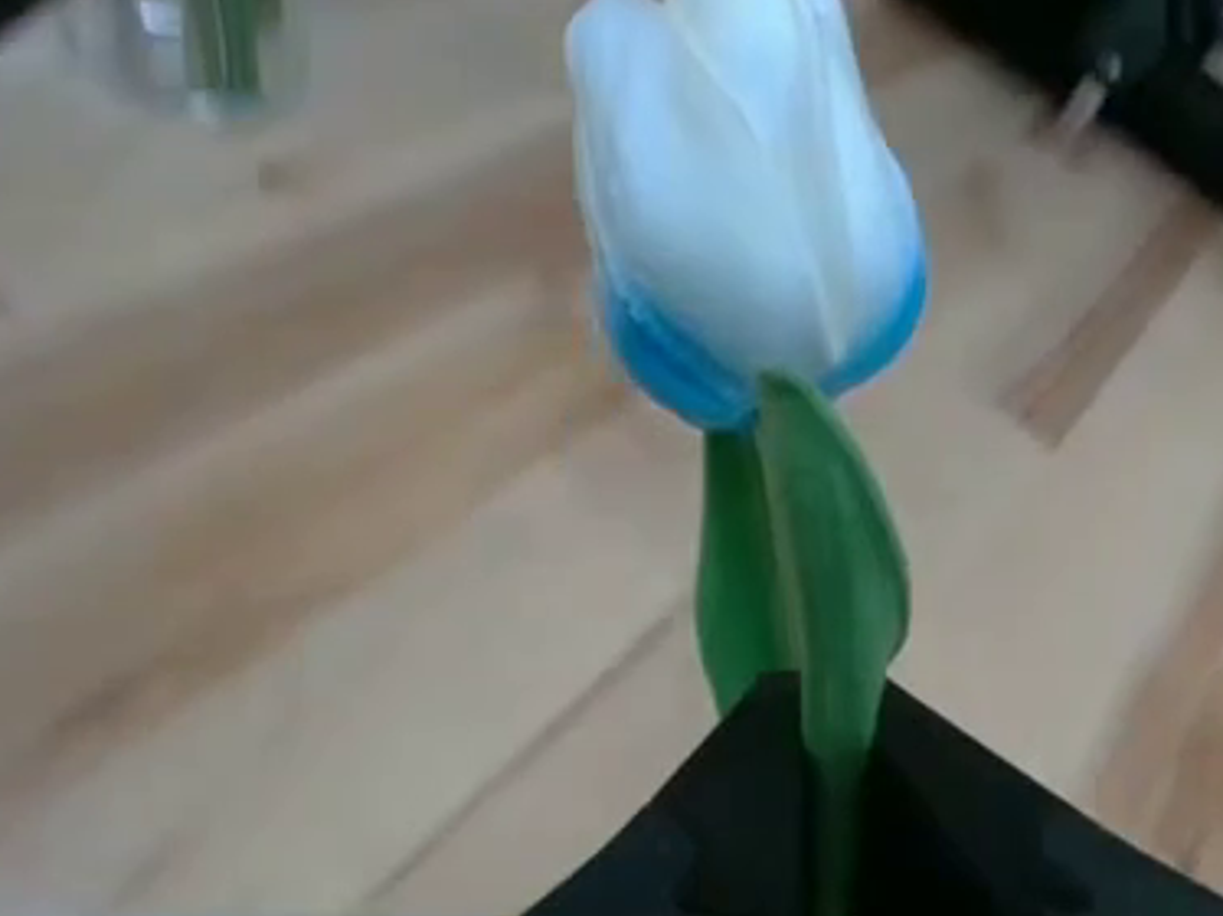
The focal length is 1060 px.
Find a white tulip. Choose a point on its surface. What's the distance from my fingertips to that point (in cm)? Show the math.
Where the fingertips would meet: at (835, 723), depth ~ 11.0 cm
White tulip: at (747, 204), depth ~ 8.9 cm
Forward = object depth - fingertip depth = 8.9 - 11.0 = -2.1 cm
Right of the fingertips ~ -0.9 cm
Down from the fingertips ~ -4.7 cm
Total distance = sqrt(forward**2 + right**2 + down**2) = sqrt((-2.1)**2 + (-0.9)**2 + (-4.7)**2) = 5.2 cm
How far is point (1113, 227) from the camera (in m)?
0.416
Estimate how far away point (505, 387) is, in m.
0.249
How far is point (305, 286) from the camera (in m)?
0.246
